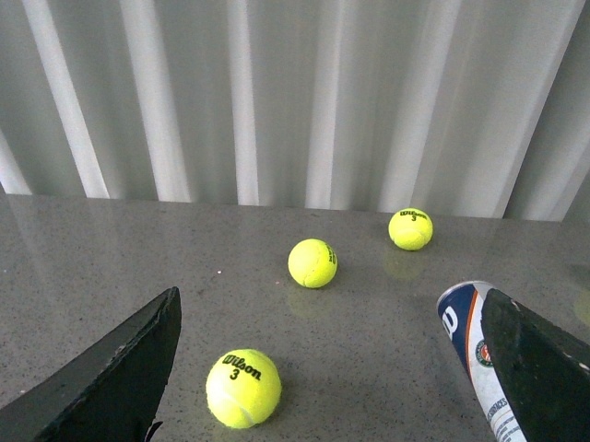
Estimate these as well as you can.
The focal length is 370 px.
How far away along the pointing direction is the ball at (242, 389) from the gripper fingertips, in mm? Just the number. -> 123
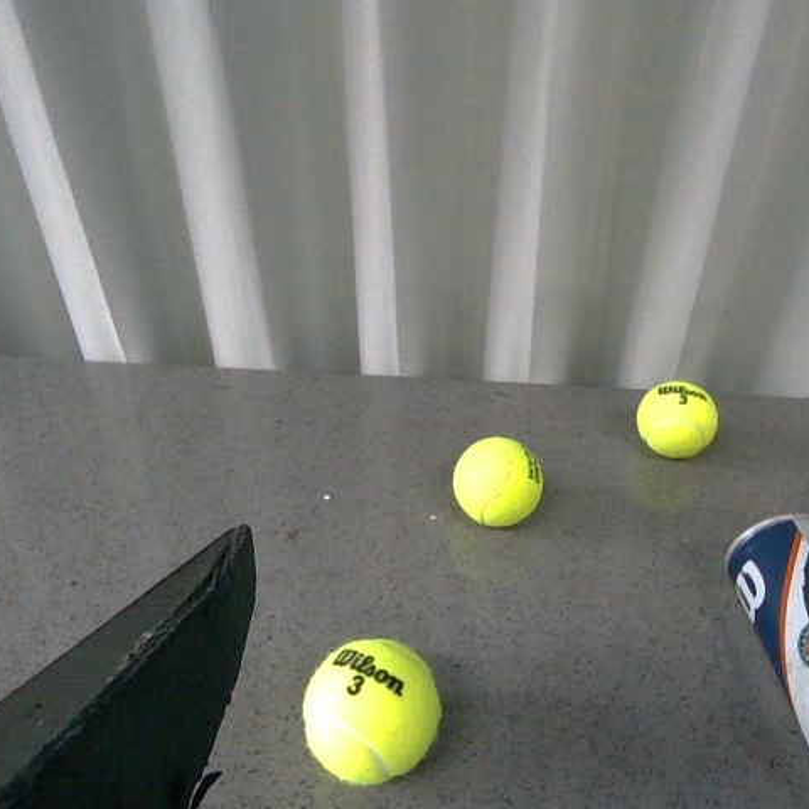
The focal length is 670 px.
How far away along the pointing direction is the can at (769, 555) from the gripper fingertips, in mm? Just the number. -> 204
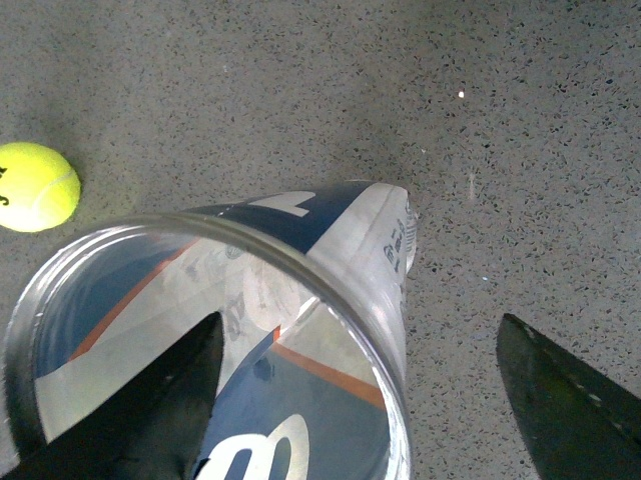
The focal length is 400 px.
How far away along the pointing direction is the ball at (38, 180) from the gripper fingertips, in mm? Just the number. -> 200
